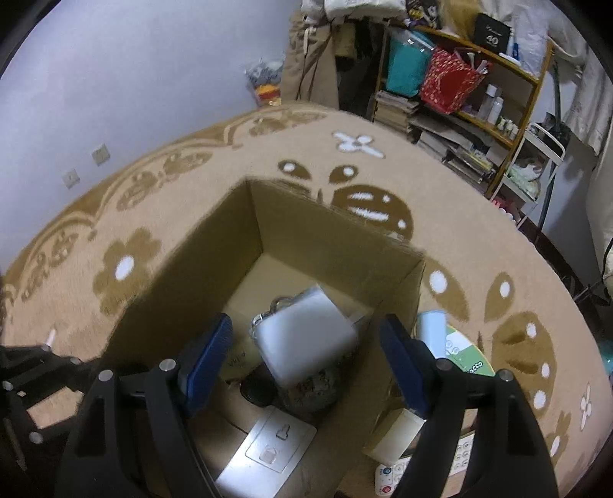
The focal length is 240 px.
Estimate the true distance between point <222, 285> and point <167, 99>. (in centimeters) 113.9 cm
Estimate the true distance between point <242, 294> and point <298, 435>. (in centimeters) 14.3 cm
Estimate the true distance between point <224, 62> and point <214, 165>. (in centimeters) 97.9 cm
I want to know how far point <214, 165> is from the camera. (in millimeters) 346 mm
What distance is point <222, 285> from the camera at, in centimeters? 20.3 cm
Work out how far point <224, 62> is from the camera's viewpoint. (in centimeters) 83.1 cm
